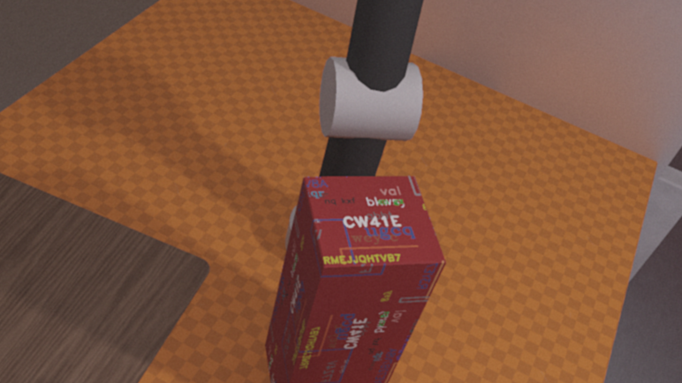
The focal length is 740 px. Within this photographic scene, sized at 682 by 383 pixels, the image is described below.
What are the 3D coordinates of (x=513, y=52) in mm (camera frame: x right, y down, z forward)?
(193, -155, 832)

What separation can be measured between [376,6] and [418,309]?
193 millimetres

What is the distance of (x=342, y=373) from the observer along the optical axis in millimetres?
491

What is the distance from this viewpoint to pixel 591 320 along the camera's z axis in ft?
2.16

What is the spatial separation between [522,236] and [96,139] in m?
0.41

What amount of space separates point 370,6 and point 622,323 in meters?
1.40

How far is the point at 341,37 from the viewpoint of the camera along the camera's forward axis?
0.89 meters

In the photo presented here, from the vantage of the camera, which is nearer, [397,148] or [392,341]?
[392,341]

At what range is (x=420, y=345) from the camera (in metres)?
0.60

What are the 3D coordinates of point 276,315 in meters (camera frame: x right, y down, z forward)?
(-0.047, 0.089, 0.530)

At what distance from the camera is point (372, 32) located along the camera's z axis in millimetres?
484

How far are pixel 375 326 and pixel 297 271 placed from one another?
0.06 m

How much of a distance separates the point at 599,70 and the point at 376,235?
1.589 feet

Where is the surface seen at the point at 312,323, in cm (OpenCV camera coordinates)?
(-1.7, 7.8, 43.7)

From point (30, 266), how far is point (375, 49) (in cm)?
32.3

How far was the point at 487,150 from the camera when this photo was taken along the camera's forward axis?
0.79 m

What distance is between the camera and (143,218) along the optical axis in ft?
2.10

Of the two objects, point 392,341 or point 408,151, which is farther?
point 408,151

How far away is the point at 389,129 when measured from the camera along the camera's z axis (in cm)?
52.0

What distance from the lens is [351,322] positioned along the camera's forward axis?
445 mm
